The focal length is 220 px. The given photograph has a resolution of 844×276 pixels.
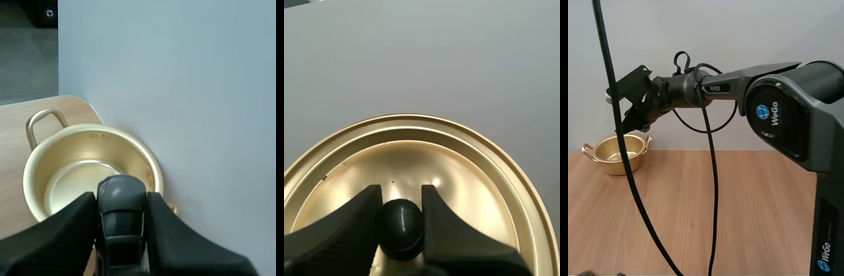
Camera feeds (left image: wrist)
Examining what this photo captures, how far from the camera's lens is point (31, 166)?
25.5cm

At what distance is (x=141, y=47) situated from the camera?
27.4 cm

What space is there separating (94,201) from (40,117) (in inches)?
7.96

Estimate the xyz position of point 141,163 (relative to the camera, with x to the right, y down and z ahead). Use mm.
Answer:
(5, 37, 312)

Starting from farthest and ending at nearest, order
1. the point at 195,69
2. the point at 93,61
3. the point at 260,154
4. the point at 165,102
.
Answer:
the point at 93,61, the point at 165,102, the point at 195,69, the point at 260,154

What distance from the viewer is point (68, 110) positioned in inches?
16.63

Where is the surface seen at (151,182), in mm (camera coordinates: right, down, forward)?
(17, 59, 294)

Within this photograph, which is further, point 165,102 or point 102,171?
point 102,171

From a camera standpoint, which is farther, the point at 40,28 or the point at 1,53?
the point at 40,28

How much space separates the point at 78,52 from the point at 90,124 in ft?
0.59

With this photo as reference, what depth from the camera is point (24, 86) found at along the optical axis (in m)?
1.38

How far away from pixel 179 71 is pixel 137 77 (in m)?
0.08

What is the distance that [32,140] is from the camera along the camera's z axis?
276 millimetres

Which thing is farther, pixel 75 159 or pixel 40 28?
pixel 40 28

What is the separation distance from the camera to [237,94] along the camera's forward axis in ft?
0.62

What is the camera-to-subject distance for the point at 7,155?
0.33 m

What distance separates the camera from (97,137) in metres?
0.33

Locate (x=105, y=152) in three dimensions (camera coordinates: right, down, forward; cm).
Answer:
(-5.0, 2.3, 34.6)

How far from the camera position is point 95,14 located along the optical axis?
0.34 m

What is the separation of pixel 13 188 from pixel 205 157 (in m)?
0.25

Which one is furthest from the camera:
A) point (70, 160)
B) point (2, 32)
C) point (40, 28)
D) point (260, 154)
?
point (40, 28)

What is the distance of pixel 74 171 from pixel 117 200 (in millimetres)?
245

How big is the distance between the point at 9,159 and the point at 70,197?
0.11m
